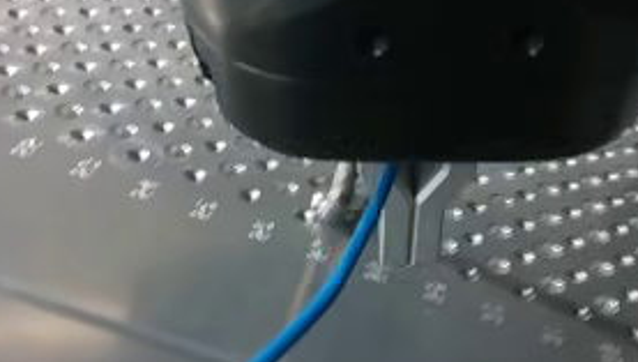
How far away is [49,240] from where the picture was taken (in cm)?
20.4

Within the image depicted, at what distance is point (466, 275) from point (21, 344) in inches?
5.38

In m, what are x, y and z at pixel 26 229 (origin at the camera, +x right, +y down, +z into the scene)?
(-0.083, 0.014, 0.205)

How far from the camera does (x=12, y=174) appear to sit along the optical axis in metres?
0.22

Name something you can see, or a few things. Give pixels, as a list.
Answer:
- cable [307,314]

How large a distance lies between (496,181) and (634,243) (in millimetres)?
60

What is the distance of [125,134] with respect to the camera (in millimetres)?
254

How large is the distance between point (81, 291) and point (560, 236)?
17.4 centimetres

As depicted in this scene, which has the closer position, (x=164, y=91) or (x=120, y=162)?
(x=120, y=162)

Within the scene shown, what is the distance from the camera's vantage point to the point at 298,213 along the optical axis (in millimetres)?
240

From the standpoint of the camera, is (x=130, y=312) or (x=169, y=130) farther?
(x=169, y=130)

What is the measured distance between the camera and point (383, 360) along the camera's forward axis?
0.20 m

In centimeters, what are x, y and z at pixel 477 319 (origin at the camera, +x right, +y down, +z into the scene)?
(5.1, 4.4, 21.9)

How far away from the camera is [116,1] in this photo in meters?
0.33

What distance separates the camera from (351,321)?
0.675 ft

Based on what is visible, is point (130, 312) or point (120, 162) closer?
point (130, 312)

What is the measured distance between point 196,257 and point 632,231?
179 millimetres

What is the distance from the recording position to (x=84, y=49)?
29.0cm
